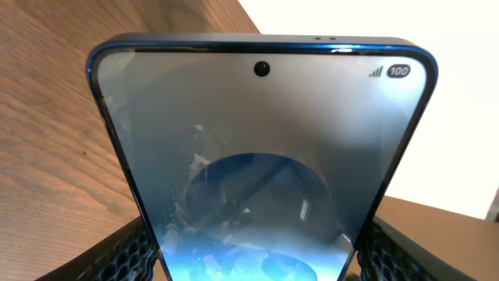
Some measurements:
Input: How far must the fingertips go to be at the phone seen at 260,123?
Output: 4.9 centimeters
